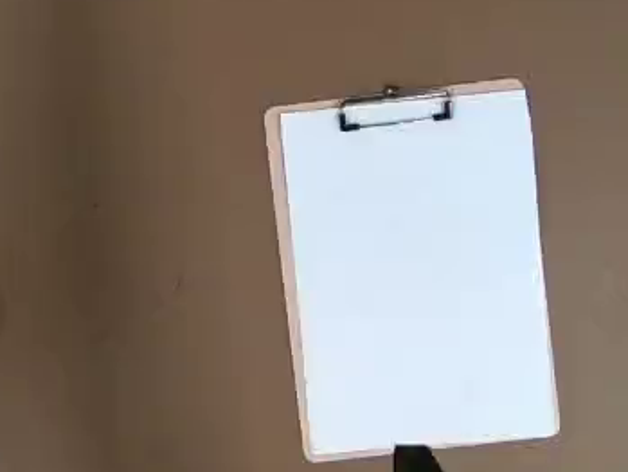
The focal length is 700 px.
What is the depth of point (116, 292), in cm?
61.1
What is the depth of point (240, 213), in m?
0.606
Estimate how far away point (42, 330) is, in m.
0.613
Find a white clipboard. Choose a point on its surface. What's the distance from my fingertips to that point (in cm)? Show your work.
Where the fingertips would meet: at (194, 451), depth ≈ 15.6 cm
White clipboard: at (420, 285), depth ≈ 60.1 cm
Forward = object depth - fingertip depth = 60.1 - 15.6 = 44.5 cm
Right of the fingertips ≈ 17.0 cm
Down from the fingertips ≈ 1.3 cm
Total distance = √(forward² + right² + down²) = √(44.5² + 17.0² + 1.3²) = 47.7 cm
